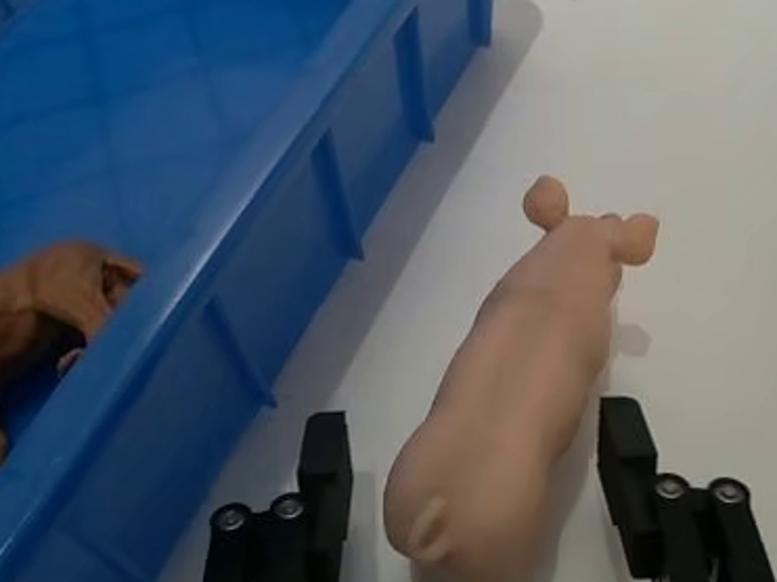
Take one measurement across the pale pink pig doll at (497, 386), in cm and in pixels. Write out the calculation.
Actual span ≈ 2.7 cm
Opposite edges: (449, 368), (580, 417)
Span in pixels = √((580 − 449)² + (417 − 368)²) = 140 px
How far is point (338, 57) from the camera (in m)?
0.18
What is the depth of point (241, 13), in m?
0.29
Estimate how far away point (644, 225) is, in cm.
17.9
